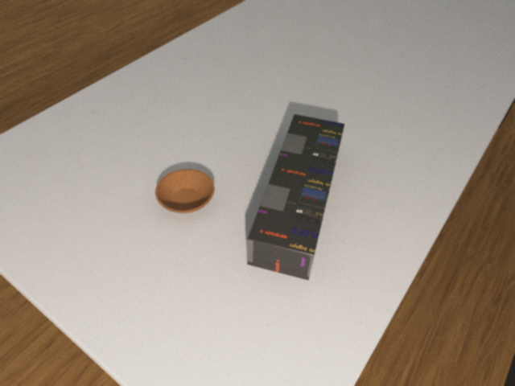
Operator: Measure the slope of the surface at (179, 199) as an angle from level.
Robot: Roughly 0°.
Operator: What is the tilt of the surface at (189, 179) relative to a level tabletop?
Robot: Roughly 46°.
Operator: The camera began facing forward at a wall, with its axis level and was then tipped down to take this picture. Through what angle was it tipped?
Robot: Roughly 48°.
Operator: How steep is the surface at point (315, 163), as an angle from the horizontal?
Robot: Roughly 0°.
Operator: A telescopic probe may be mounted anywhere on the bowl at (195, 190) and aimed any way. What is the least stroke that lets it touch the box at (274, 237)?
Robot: Roughly 7.3 centimeters.
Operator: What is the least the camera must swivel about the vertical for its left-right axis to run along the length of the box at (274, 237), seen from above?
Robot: Roughly 74°.
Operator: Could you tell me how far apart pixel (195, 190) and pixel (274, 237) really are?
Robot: Roughly 17.1 centimeters.
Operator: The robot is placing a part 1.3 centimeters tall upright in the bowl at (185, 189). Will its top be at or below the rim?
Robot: Yep.
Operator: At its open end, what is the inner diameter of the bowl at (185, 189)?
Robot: Roughly 7.6 centimeters.
